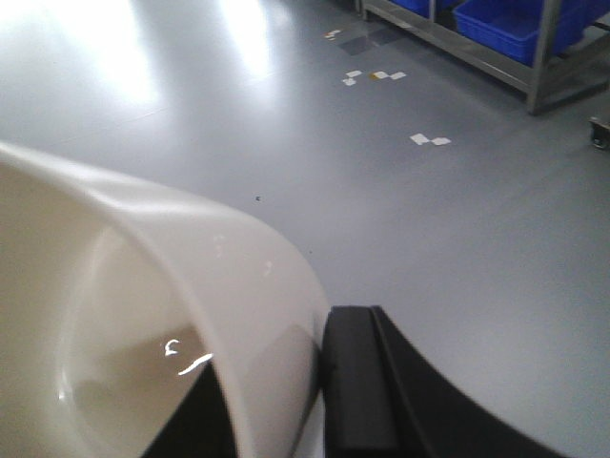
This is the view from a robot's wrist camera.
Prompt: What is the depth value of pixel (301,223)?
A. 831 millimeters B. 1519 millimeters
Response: B.

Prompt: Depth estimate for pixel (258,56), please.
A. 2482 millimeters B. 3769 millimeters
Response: A.

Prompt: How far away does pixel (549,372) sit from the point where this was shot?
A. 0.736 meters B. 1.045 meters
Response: B.

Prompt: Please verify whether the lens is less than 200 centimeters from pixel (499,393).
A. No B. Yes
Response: B.

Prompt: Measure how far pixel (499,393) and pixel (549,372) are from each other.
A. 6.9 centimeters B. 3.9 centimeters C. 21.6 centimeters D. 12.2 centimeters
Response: D.

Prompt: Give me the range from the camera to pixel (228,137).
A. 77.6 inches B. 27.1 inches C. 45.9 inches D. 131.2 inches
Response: A.

